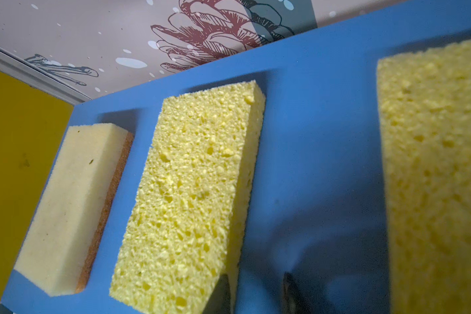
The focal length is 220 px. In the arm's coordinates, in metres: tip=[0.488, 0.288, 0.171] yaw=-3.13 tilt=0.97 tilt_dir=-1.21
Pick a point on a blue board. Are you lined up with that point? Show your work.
Blue board: at (316, 220)
Spot straight below the gripper: (262, 282)
Error right in the picture ≈ 0.028 m
Error up in the picture ≈ 0.025 m
Picture right, in the arm's axes = (cos(yaw), sin(yaw)) = (cos(-3.13), sin(-3.13)) = (-1.000, -0.012)
Picture up, in the arm's axes = (-sin(yaw), cos(yaw)) = (0.012, -1.000)
Move = error right × picture right + error up × picture up = 0.028 × (-1.000, -0.012) + 0.025 × (0.012, -1.000) = (-0.028, -0.025) m
New position = tip + move = (0.488, 0.288) + (-0.028, -0.025) = (0.460, 0.263) m
Length of the move = √((-0.028)² + (-0.025)²) = 0.038 m
Lined up (within 0.02 m)? 0.038 ≥ 0.02, so no
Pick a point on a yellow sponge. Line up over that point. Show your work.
Yellow sponge: at (182, 243)
Spot straight below the gripper: (262, 282)
Error right in the picture ≈ -0.037 m
Error up in the picture ≈ 0.016 m
Picture right, in the arm's axes = (cos(yaw), sin(yaw)) = (cos(-3.13), sin(-3.13)) = (-1.000, -0.012)
Picture up, in the arm's axes = (-sin(yaw), cos(yaw)) = (0.012, -1.000)
Move = error right × picture right + error up × picture up = -0.037 × (-1.000, -0.012) + 0.016 × (0.012, -1.000) = (0.037, -0.016) m
New position = tip + move = (0.488, 0.288) + (0.037, -0.016) = (0.525, 0.272) m
Length of the move = √(0.037² + (-0.016)²) = 0.040 m
Lined up before the move (within 0.02 m)? 0.040 ≥ 0.02, so no
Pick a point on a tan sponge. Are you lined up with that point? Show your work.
Tan sponge: at (59, 250)
Spot straight below the gripper: (262, 282)
Error right in the picture ≈ -0.147 m
Error up in the picture ≈ 0.017 m
Picture right, in the arm's axes = (cos(yaw), sin(yaw)) = (cos(-3.13), sin(-3.13)) = (-1.000, -0.012)
Picture up, in the arm's axes = (-sin(yaw), cos(yaw)) = (0.012, -1.000)
Move = error right × picture right + error up × picture up = -0.147 × (-1.000, -0.012) + 0.017 × (0.012, -1.000) = (0.147, -0.015) m
New position = tip + move = (0.488, 0.288) + (0.147, -0.015) = (0.635, 0.273) m
Length of the move = √(0.147² + (-0.015)²) = 0.148 m
Lined up (within 0.02 m)? 0.148 ≥ 0.02, so no
